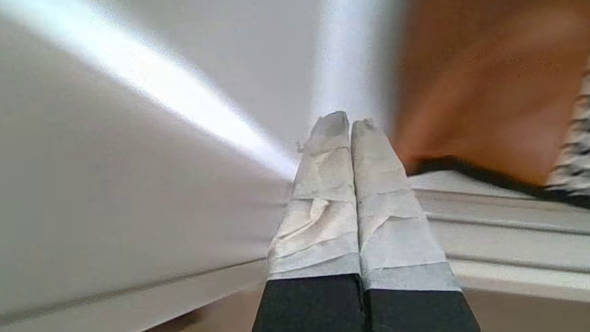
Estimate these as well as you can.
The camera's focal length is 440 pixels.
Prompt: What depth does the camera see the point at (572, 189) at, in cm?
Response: Estimated at 40.1 centimeters.

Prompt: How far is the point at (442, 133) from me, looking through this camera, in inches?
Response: Roughly 16.1 inches from the viewpoint.

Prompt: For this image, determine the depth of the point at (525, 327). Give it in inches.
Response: 20.9 inches, roughly.

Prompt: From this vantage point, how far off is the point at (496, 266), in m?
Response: Estimated at 0.484 meters.

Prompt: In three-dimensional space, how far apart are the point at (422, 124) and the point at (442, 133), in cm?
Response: Close to 2.6 centimeters.

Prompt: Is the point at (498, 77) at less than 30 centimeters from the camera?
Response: no

